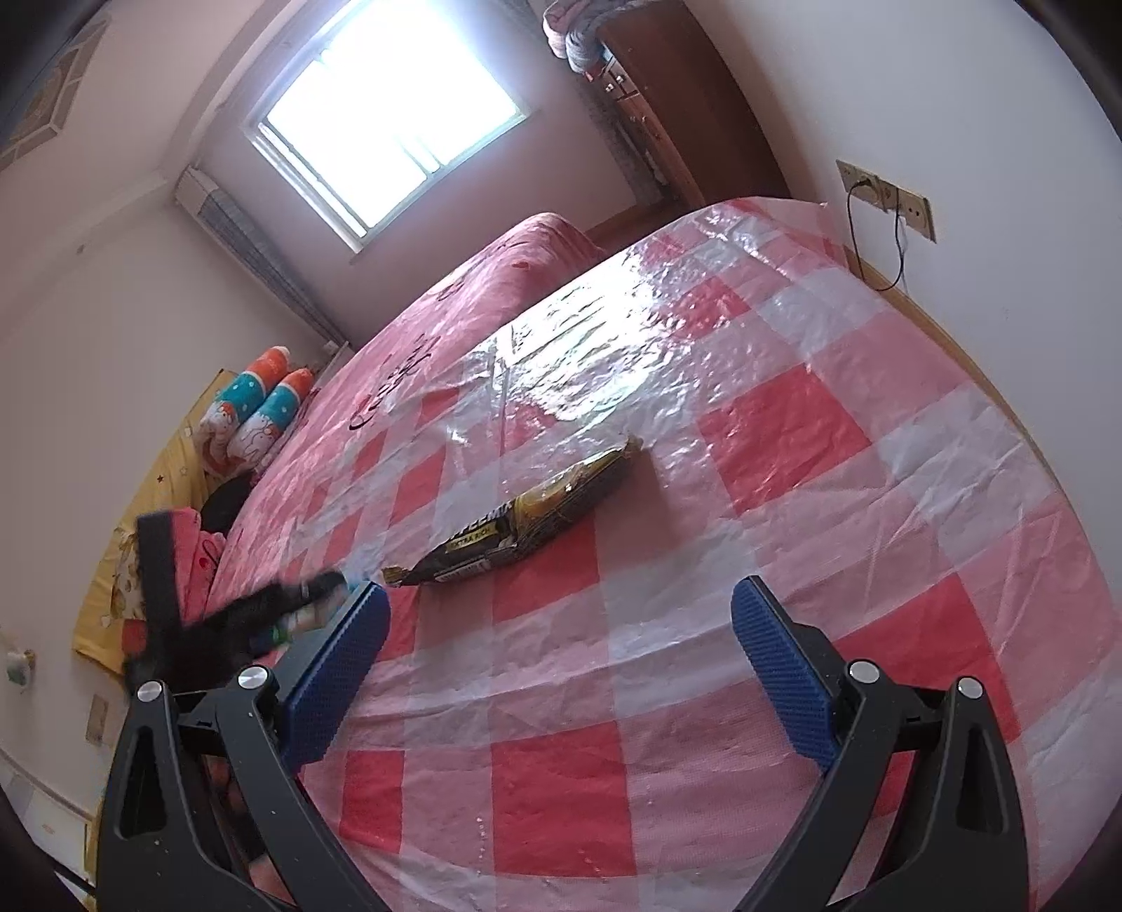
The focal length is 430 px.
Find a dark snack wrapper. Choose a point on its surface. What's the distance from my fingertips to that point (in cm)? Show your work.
Where the fingertips would meet: pixel (568, 584), depth ≈ 12.9 cm
Dark snack wrapper: pixel (527, 520), depth ≈ 19.4 cm
Forward = object depth − fingertip depth = 19.4 − 12.9 = 6.5 cm
Right of the fingertips ≈ -1.8 cm
Down from the fingertips ≈ -1.1 cm
Straight-line distance = √(forward² + right² + down²) = √(6.5² + (-1.8)² + (-1.1)²) = 6.8 cm
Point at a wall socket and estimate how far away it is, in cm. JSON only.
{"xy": [882, 194], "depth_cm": 57.7}
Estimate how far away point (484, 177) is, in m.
2.05
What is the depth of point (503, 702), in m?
0.15
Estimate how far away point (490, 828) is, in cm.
11.5
